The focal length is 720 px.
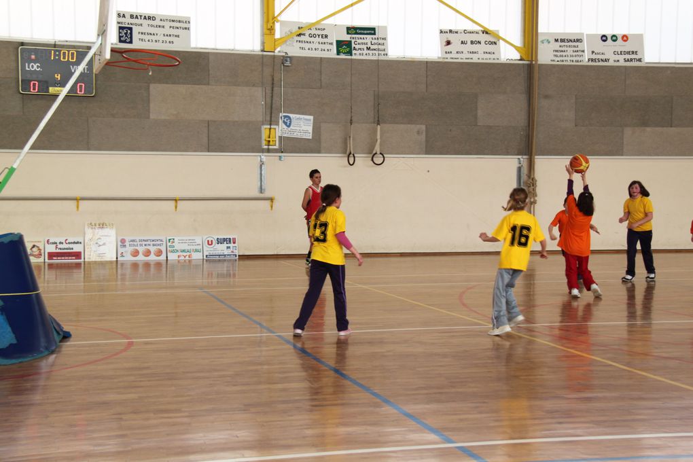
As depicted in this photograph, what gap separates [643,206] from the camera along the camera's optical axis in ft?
37.1

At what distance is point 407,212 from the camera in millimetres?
17094

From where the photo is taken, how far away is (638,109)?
17.6m

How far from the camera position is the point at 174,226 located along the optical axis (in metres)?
15.9

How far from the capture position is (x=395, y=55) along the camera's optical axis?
16.9m

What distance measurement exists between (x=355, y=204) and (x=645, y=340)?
1071cm

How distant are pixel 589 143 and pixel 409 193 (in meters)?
4.67

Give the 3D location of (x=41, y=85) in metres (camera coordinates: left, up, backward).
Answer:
(6.39, 3.05, -14.98)

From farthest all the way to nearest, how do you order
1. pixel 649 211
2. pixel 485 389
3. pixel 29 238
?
pixel 29 238, pixel 649 211, pixel 485 389

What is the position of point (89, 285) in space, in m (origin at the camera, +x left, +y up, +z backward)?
(3.87, -0.82, -10.77)

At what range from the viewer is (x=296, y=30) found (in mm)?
16266

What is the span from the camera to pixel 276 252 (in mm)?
16438

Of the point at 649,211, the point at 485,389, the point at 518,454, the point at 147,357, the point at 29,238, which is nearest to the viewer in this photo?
the point at 518,454

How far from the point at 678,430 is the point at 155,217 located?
1341 cm

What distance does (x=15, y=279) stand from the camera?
5.69 metres

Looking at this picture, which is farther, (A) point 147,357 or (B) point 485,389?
(A) point 147,357

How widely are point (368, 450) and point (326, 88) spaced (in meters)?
13.7

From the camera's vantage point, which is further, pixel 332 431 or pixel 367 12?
pixel 367 12

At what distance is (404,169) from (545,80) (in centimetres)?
414

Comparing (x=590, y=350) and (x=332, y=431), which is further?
(x=590, y=350)

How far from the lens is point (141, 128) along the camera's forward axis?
15.6 meters

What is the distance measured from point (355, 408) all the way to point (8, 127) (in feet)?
43.3

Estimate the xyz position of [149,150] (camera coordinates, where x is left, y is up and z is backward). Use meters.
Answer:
(4.32, 1.77, -15.73)
